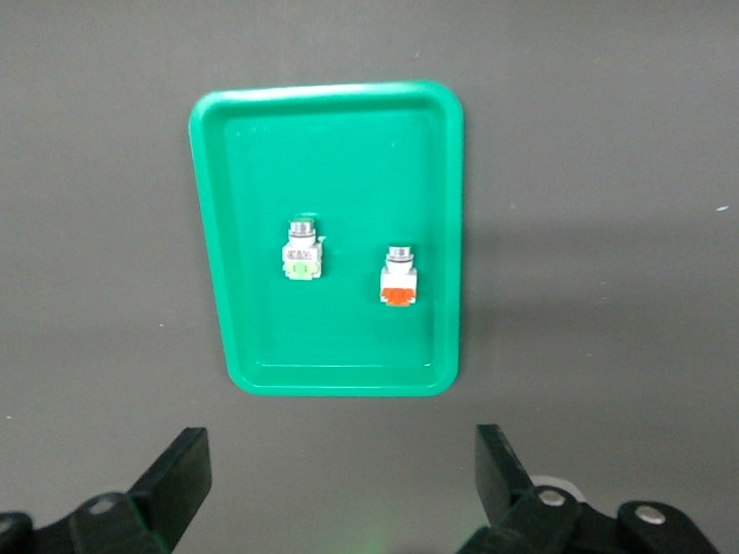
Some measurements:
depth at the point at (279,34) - 17.2 in
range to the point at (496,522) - 4.5 in
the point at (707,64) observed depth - 16.4 in
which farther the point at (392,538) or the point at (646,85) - the point at (392,538)
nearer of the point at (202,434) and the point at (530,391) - the point at (202,434)
